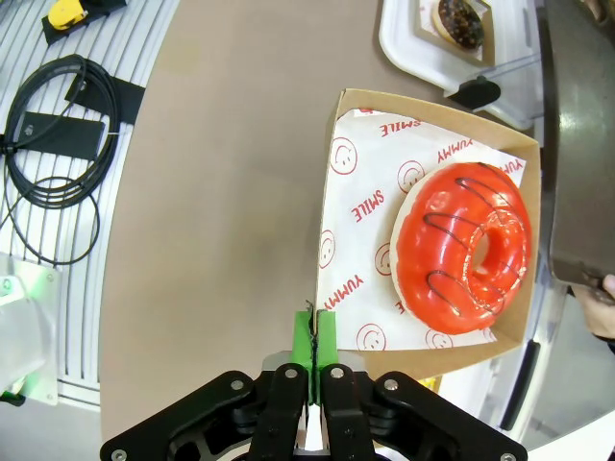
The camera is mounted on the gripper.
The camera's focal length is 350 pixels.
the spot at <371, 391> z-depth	10 centimeters.
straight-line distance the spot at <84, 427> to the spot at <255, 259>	47 centimeters.
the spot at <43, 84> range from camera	40 centimeters.
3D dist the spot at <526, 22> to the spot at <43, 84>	86 centimeters.
